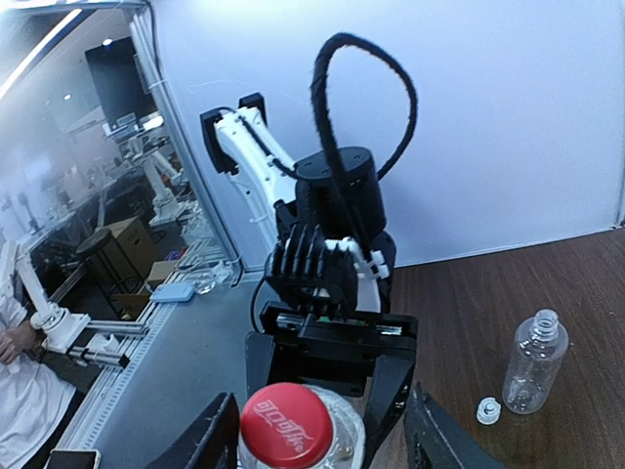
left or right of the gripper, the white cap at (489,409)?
Right.

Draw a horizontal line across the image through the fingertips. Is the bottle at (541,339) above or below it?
Above.

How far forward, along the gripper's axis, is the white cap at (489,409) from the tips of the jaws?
Approximately 17.2 cm.

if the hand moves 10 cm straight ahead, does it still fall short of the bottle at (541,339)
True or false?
True.

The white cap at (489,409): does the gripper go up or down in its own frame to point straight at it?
Down.

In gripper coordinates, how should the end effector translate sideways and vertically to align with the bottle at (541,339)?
24.1 cm right, then 13.6 cm down.

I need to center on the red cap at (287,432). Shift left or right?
Left.

